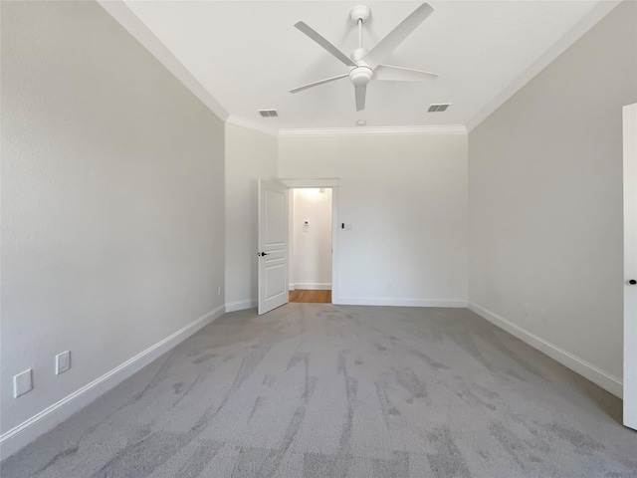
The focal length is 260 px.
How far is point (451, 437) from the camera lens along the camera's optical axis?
1522 millimetres

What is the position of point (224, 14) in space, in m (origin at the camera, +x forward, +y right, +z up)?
(2.09, -0.76, 1.82)

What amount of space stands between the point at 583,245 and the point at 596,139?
862 mm

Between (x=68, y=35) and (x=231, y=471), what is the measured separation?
2.77 metres

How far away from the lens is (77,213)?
5.68 feet

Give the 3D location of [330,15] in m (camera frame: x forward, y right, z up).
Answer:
(2.08, 0.10, 1.80)

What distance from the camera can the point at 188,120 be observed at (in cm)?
301

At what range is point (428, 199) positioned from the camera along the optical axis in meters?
4.34

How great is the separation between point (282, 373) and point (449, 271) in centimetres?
330

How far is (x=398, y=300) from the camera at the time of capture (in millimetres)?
4371

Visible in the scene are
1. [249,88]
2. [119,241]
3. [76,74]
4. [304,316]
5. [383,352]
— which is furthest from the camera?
[304,316]

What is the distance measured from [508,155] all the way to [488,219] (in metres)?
0.88

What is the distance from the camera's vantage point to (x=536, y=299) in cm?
274

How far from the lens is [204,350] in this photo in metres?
2.68

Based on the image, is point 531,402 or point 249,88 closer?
point 531,402

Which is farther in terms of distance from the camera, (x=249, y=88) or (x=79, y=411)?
(x=249, y=88)

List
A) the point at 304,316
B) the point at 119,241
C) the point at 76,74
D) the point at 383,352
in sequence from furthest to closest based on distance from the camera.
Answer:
the point at 304,316 > the point at 383,352 > the point at 119,241 > the point at 76,74

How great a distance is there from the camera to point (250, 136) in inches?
165

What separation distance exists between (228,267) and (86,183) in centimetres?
233

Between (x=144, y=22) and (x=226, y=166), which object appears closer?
(x=144, y=22)

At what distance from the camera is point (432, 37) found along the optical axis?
90.8 inches

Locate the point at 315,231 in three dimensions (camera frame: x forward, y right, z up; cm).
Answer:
(609, -8, 18)

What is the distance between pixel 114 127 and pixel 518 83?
4067mm
